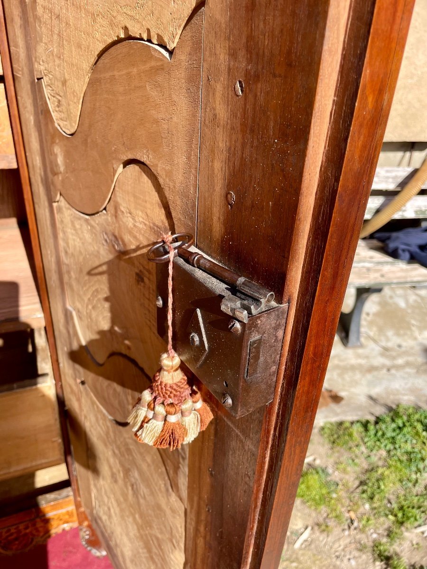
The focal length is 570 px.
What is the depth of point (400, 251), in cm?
198.6
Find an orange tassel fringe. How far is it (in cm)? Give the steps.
Pixel: (169, 408)
Endpoints: (162, 447), (177, 356)
Span in pixels = sqrt((177 - 162)^2 + (447 - 356)^2) = 92 px
Physical span: about 9.4 cm
Distance from the camera = focal length * physical span / span in pixels = 570 * 9.4 / 92 = 58.2 cm
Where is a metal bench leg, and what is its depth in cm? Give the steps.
Pixel: (354, 318)
Endpoints: (344, 344), (366, 288)
Span in pixels = sqrt((366 - 344)^2 + (344 - 288)^2) = 60 px
Physical span: about 24.7 cm
Distance from the camera = focal length * physical span / span in pixels = 570 * 24.7 / 60 = 234.7 cm
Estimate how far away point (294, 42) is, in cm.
41.1
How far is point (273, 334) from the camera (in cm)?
48.6
